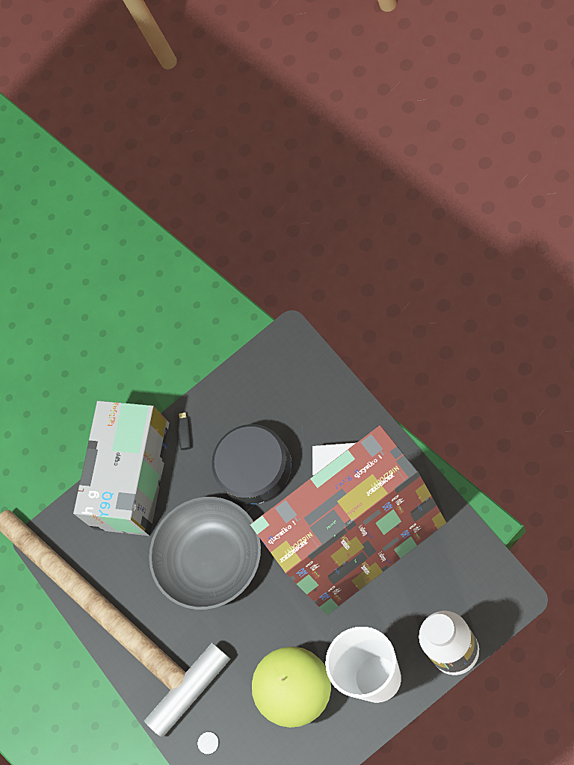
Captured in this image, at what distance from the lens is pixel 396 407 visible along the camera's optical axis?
8.514ft

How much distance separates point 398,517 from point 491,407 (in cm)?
83.9

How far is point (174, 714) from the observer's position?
1.832m

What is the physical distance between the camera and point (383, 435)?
170.1cm

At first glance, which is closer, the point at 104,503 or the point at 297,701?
the point at 297,701

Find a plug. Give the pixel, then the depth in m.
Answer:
(184, 432), 1.956 m

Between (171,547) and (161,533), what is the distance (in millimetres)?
19

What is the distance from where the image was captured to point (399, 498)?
1708 millimetres

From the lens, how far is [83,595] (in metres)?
1.898

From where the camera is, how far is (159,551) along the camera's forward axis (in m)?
1.901

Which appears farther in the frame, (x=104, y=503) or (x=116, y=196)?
(x=116, y=196)

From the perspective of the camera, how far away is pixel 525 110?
8.902 feet

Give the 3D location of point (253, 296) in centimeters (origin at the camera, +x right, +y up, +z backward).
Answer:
(-5.2, 13.5, -271.3)

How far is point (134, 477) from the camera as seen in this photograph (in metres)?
1.883

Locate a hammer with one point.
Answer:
(122,629)

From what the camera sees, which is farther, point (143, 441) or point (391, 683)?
point (143, 441)

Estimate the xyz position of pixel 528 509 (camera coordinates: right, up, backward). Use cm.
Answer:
(34.9, -18.4, -249.5)

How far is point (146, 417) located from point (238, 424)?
111mm

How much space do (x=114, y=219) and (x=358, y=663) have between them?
62.9 cm
